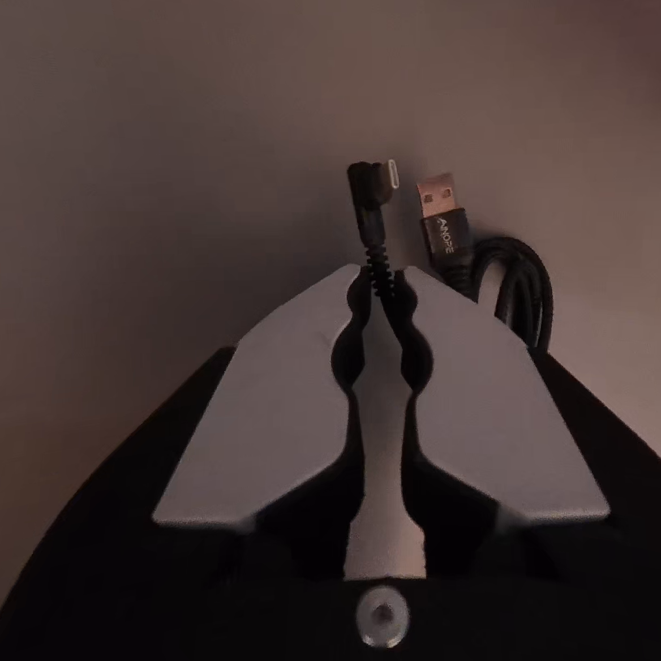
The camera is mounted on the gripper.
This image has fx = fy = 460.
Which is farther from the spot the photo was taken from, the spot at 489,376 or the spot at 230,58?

the spot at 230,58

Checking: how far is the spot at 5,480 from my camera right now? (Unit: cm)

15.5 cm

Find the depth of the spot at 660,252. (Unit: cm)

16.4 cm

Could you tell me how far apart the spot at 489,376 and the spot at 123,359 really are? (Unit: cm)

11.8 cm

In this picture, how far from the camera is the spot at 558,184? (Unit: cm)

16.3 cm

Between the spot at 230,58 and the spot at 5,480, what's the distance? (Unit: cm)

15.2 cm

